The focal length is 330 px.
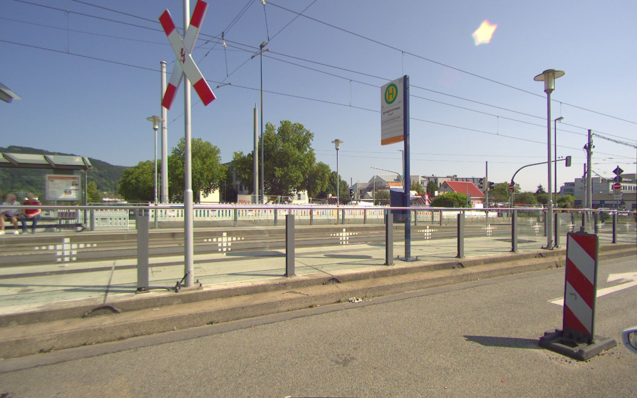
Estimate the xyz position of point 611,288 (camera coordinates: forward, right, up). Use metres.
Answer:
(5.85, 5.20, -1.49)

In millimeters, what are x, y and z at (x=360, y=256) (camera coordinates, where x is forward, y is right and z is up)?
(6430, 775, -1046)

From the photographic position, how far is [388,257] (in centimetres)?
601

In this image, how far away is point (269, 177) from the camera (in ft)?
218

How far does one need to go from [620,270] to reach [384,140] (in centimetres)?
602

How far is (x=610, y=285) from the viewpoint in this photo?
19.8 feet

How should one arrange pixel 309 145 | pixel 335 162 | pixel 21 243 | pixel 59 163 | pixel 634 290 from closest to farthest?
pixel 634 290 → pixel 21 243 → pixel 59 163 → pixel 335 162 → pixel 309 145

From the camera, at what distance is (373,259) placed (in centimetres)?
615

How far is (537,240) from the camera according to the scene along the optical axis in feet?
31.5

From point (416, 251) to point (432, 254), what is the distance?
1.33 feet

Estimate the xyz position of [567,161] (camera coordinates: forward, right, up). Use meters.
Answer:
(33.84, 25.59, 3.98)

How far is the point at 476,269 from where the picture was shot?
21.1ft

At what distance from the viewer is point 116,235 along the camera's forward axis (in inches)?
427

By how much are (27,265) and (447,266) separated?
8213 mm

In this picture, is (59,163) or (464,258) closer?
(464,258)

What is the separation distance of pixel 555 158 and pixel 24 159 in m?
42.2

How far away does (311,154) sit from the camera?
6756 cm

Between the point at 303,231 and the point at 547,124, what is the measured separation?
904cm

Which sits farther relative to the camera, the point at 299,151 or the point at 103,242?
the point at 299,151

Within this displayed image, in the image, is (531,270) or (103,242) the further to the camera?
(103,242)

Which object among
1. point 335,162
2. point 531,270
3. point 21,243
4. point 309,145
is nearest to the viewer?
point 531,270

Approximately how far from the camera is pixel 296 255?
6528mm

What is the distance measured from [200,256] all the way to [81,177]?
29.4 ft
